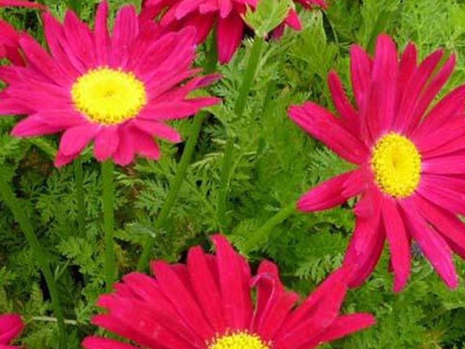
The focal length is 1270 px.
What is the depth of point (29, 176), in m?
0.381
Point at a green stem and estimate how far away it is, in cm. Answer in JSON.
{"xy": [180, 168], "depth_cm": 30.9}
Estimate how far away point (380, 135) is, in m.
0.300
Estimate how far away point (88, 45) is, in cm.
29.9
